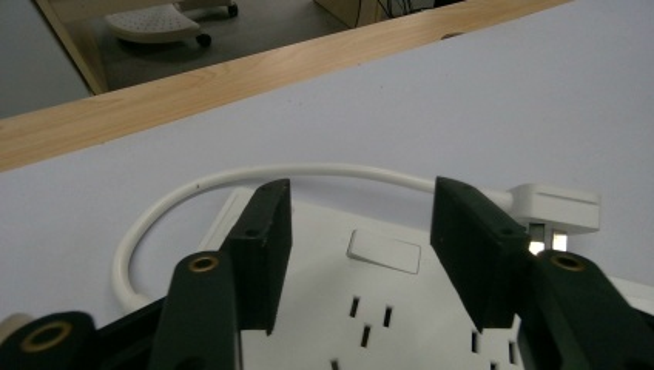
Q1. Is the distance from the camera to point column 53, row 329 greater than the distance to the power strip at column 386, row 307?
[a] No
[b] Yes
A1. a

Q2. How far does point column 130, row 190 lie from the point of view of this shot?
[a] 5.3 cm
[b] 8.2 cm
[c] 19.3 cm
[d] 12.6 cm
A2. c

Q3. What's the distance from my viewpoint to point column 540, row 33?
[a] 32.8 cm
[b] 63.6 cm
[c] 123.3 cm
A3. a

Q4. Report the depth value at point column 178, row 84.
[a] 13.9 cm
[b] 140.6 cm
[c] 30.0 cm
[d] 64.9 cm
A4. c

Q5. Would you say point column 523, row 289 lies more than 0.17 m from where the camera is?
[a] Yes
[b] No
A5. b

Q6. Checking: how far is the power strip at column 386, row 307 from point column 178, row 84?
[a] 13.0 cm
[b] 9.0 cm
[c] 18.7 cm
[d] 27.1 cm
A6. d

